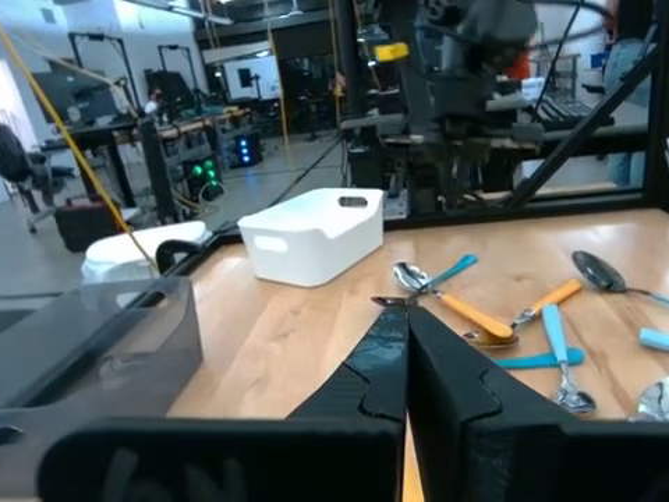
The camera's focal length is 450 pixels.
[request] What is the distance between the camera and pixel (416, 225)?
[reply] Approx. 74 centimetres.
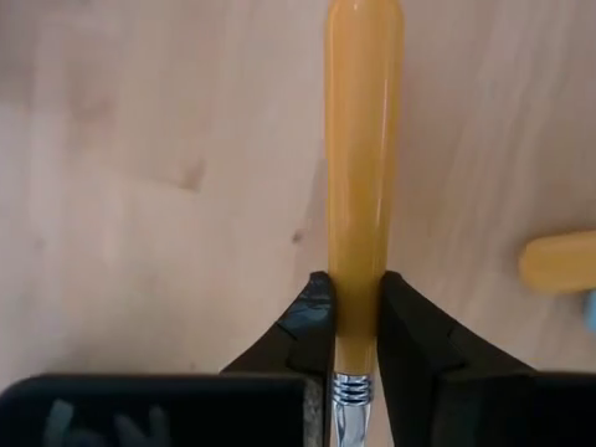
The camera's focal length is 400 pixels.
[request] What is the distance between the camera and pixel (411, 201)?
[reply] Approx. 14 centimetres.
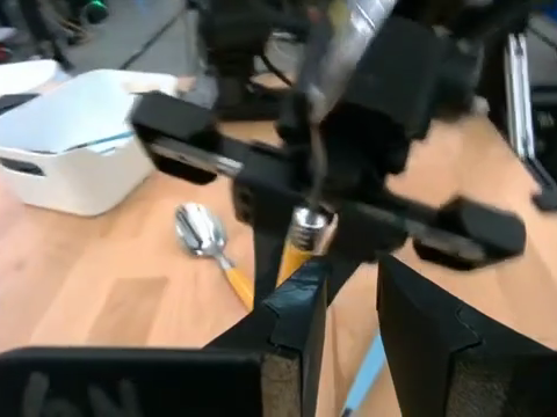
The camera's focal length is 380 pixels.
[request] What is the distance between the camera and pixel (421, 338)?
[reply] Approx. 7 centimetres.
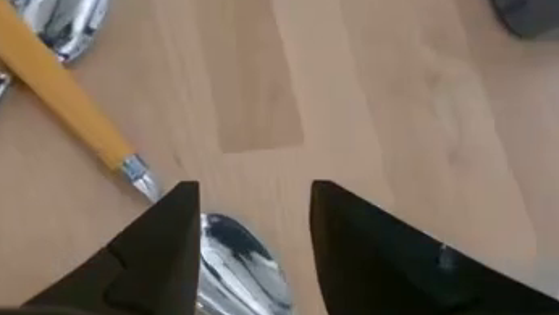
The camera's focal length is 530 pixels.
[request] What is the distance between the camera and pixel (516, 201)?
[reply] Approx. 34 centimetres.
